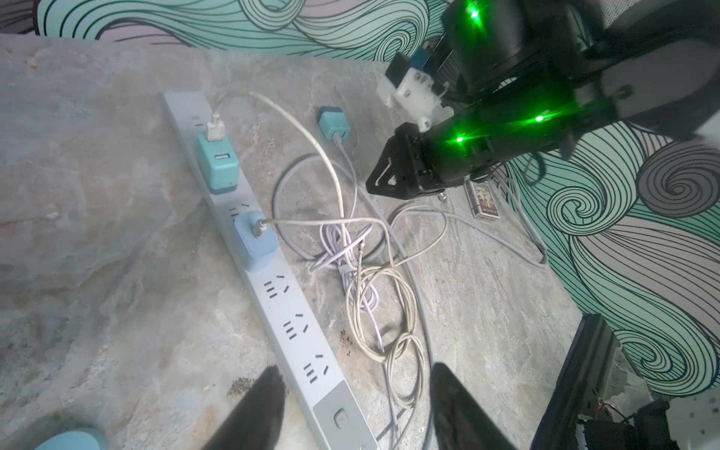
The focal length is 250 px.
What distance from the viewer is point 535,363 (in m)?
0.433

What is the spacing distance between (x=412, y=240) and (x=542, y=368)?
311mm

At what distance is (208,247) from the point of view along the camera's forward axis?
27.1cm

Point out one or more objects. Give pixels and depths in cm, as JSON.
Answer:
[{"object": "teal charger", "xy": [218, 163], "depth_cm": 22.9}, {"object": "blue charger", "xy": [254, 240], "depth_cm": 22.7}, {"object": "card pack", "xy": [482, 197], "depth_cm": 53.6}, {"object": "grey power strip", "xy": [290, 311], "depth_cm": 25.4}]

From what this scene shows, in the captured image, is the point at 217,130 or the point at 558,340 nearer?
the point at 217,130

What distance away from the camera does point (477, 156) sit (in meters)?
0.227

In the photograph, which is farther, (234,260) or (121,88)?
(121,88)

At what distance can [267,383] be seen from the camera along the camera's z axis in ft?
0.266

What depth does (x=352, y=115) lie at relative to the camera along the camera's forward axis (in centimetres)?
46.9

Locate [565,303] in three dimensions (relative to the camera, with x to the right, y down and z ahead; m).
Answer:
(0.463, 0.152, 0.552)

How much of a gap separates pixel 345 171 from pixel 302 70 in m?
0.203

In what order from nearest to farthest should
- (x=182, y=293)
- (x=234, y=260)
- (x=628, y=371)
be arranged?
1. (x=182, y=293)
2. (x=234, y=260)
3. (x=628, y=371)

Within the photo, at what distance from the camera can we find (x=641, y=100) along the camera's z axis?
0.485ft

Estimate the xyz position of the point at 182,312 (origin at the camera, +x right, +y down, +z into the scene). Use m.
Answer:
(-0.163, 0.073, 0.239)

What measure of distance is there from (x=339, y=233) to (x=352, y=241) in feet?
0.069

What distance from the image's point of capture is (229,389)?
9.11 inches

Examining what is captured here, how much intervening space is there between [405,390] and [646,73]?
332 mm

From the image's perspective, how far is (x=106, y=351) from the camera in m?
0.207
